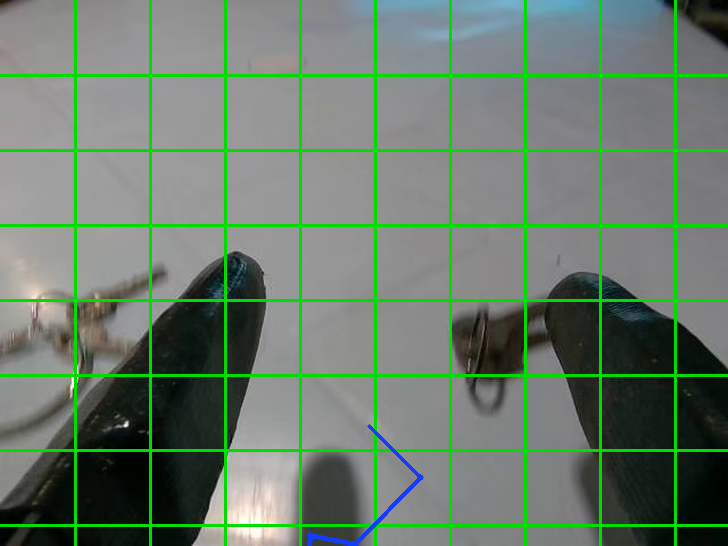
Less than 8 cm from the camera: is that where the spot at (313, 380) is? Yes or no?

No.

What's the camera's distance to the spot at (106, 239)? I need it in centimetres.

22.4

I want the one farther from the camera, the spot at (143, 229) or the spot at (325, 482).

spot at (143, 229)

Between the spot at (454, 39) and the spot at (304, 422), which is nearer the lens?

spot at (304, 422)

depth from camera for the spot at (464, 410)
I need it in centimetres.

15.0

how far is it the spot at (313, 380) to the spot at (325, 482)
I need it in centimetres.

3.5

